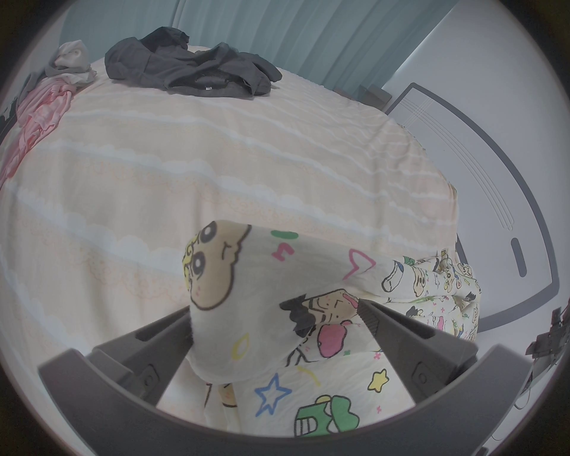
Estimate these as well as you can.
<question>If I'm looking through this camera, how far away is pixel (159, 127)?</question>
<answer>about 4.8 inches</answer>
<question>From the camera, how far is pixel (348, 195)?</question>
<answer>about 7.6 inches</answer>
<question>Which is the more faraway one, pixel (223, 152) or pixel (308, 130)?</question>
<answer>pixel (308, 130)</answer>
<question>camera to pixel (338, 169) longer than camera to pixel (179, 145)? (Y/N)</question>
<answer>Y</answer>
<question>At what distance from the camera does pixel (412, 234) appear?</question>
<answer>about 9.2 inches</answer>
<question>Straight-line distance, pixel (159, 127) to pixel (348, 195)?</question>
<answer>about 9.6 inches</answer>
